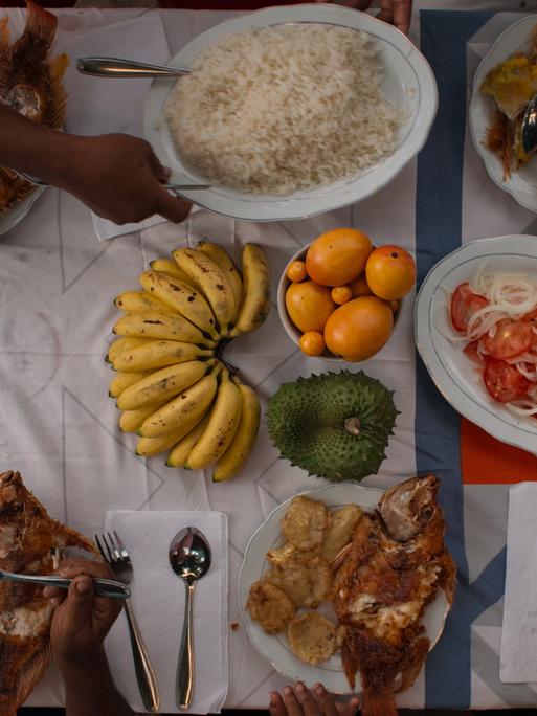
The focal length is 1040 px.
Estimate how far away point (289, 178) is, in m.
1.096
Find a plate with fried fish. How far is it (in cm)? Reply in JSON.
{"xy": [350, 587], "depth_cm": 109.2}
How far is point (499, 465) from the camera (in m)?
1.149
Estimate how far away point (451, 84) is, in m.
1.156
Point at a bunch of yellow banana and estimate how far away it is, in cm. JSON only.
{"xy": [191, 357], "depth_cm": 109.0}
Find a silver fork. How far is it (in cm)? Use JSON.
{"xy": [139, 649], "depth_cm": 112.5}
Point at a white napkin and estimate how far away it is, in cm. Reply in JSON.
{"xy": [112, 92], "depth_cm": 116.3}
